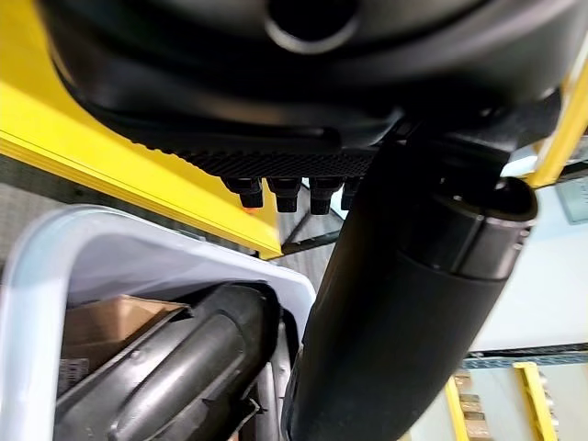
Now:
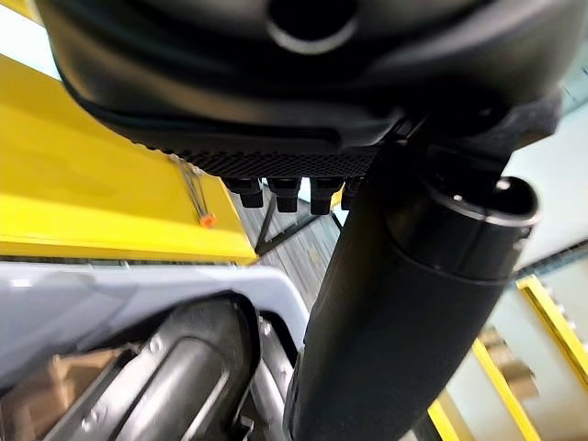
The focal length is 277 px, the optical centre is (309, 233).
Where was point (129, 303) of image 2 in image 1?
[186, 269]
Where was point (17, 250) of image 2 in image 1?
[93, 185]
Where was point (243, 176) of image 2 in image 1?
on the gripper
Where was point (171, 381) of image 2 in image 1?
[201, 346]
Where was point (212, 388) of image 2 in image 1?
[229, 363]
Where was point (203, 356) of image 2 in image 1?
[230, 334]
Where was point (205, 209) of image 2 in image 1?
hidden
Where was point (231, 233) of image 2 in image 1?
[266, 226]
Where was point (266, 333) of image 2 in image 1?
[278, 330]
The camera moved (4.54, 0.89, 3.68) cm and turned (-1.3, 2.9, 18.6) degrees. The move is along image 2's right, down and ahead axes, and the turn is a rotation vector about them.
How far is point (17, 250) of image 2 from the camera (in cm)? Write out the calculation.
Same point in image 1: (93, 185)
Lens distortion: too large to triangulate
Depth by eye ~ 42.2 cm
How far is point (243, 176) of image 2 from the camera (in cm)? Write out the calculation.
Same point in image 1: it moves with the camera, so can't triangulate
Depth by eye ~ 8.8 cm
